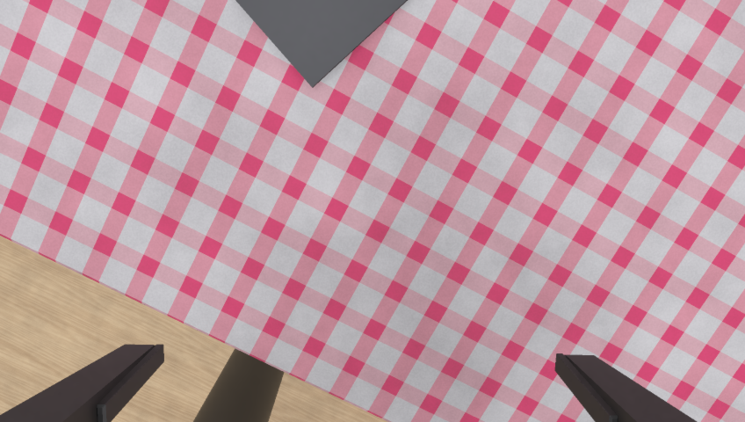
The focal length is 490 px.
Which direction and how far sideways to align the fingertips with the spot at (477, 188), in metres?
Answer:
Right: 0.049 metres
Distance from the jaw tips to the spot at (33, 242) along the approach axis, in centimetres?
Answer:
9.0 centimetres
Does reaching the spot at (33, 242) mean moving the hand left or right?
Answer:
Left
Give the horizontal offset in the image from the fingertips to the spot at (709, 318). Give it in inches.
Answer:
Right: 6.2 inches
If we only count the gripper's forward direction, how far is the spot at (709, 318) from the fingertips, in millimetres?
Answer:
92 millimetres
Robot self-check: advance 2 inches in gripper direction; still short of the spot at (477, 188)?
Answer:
Yes
